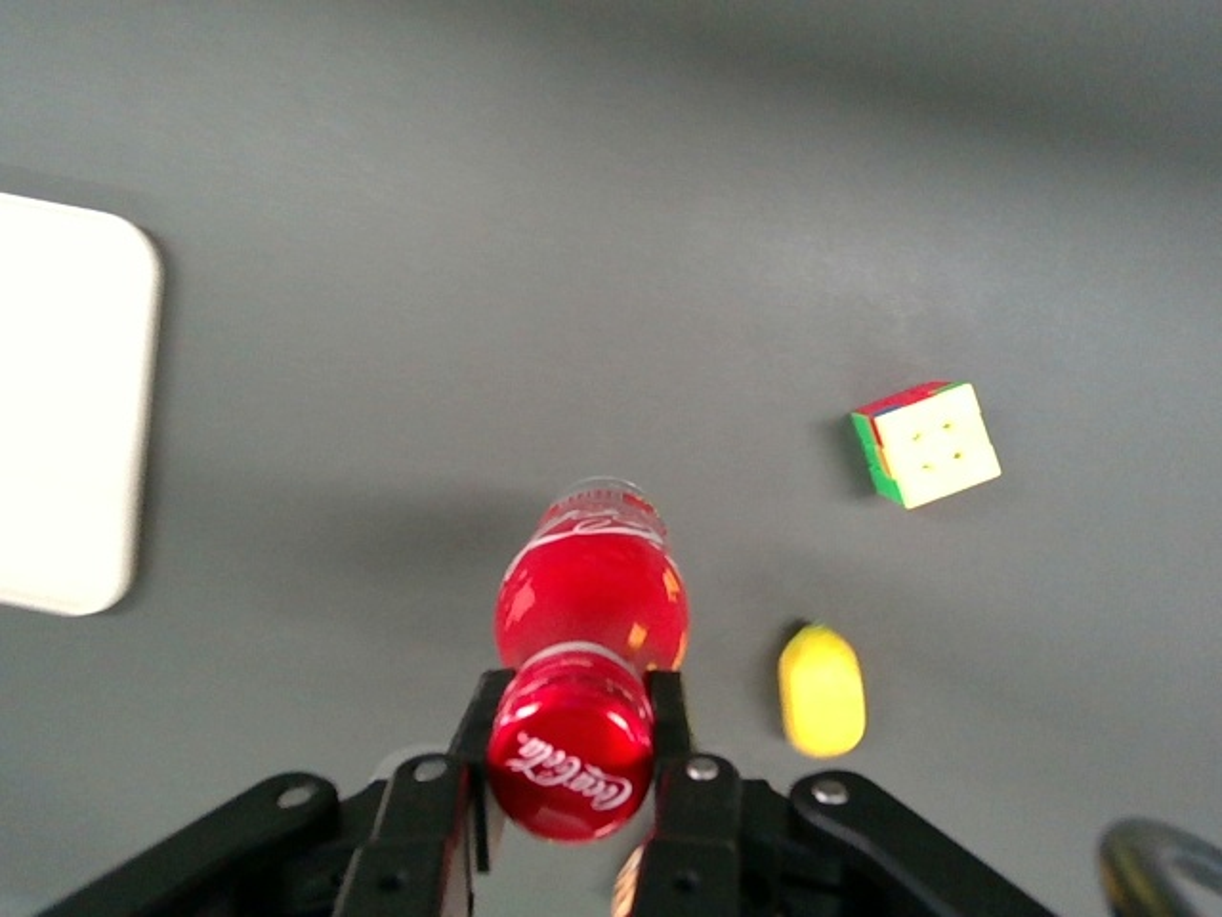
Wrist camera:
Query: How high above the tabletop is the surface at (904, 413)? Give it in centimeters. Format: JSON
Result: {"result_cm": 3.9}
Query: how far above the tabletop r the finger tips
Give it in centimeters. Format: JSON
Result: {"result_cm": 27.2}
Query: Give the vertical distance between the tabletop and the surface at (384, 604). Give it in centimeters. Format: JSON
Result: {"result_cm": 0.0}
